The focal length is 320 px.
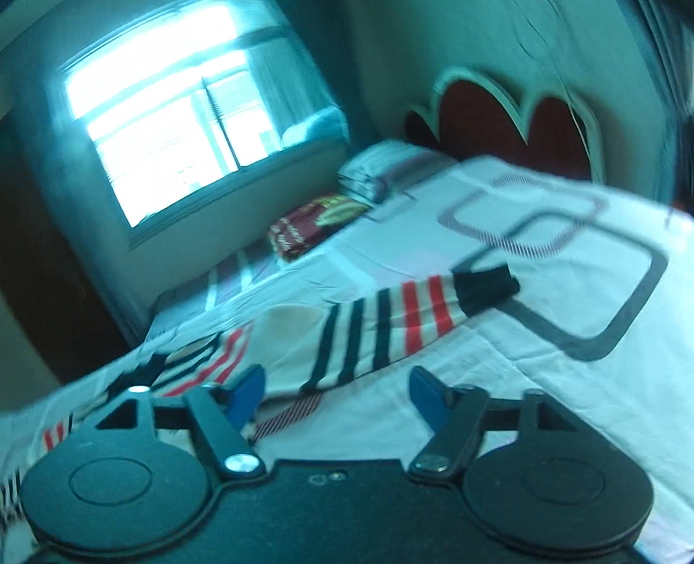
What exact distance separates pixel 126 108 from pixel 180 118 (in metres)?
0.40

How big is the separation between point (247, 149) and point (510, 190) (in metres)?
1.82

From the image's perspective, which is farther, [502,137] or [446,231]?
[502,137]

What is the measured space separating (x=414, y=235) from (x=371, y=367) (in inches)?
11.76

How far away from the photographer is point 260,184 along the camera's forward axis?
1.90 meters

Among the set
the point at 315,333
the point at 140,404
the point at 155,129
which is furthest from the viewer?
the point at 155,129

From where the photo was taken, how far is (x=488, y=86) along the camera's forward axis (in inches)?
46.22

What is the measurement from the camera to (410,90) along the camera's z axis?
1754 millimetres

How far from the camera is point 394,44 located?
162.0 centimetres

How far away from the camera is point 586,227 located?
0.38m

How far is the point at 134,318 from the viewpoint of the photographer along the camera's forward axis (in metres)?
1.74

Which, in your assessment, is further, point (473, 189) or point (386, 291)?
point (473, 189)

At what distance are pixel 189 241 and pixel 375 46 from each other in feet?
5.92

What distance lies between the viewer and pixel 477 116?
1353mm

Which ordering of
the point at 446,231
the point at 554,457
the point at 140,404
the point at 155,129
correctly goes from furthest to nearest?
the point at 155,129
the point at 446,231
the point at 140,404
the point at 554,457

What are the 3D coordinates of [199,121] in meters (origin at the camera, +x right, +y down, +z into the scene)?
(-0.909, -1.135, 1.715)

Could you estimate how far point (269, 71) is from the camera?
1.76 meters

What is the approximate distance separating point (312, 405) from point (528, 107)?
1446 mm

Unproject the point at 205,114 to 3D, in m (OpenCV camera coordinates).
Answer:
(-0.873, -1.176, 1.708)

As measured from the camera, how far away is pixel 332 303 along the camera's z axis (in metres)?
0.48

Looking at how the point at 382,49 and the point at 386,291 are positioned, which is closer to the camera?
the point at 386,291

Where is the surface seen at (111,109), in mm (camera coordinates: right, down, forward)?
(-1450, -1187, 1396)

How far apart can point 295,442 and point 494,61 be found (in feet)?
5.37
